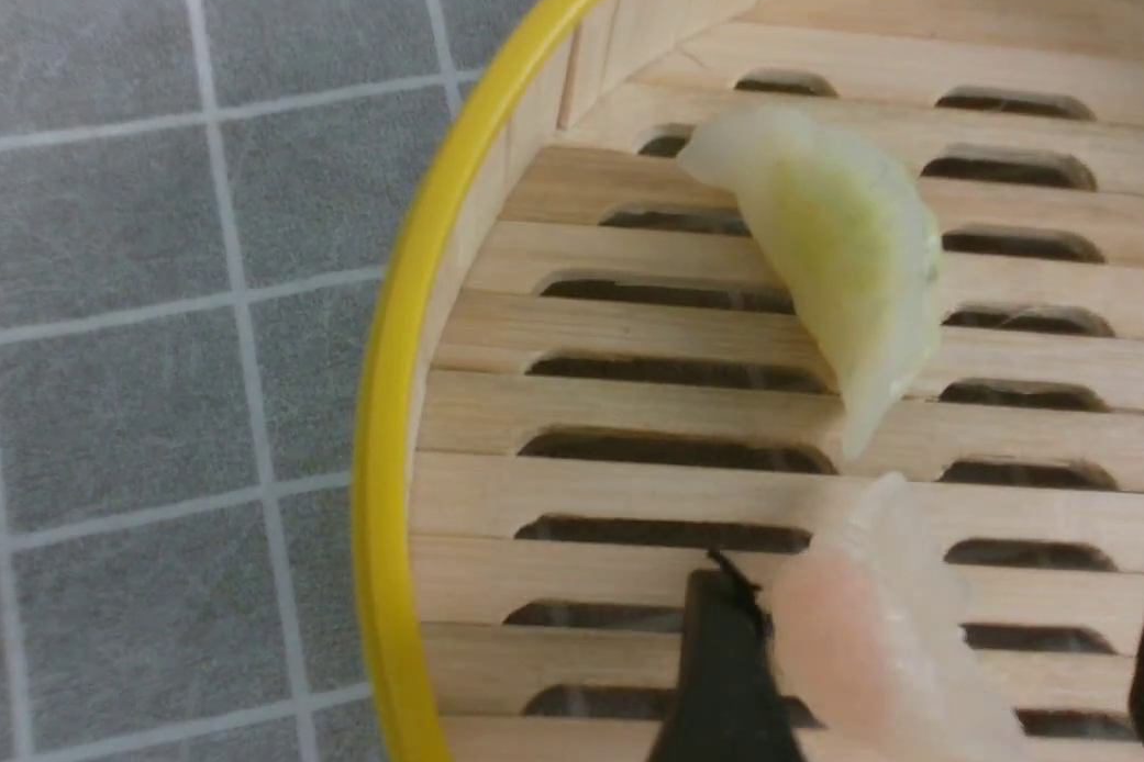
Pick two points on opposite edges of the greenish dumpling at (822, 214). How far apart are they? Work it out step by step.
Real size ≈ 5.2 cm
Edge pixels: (762, 107), (914, 378)
Size in pixels = √((914 - 762)² + (378 - 107)²) = 311 px
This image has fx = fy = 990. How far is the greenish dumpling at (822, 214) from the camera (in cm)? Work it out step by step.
Distance from the camera = focal length × real size / size in pixels = 990 × 5.2 / 311 = 16.6 cm
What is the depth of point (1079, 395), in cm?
18.0
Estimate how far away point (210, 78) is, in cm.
20.7
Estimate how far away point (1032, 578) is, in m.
0.167
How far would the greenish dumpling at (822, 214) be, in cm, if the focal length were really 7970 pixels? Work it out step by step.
Distance from the camera = focal length × real size / size in pixels = 7970 × 5.2 / 311 = 133.3 cm
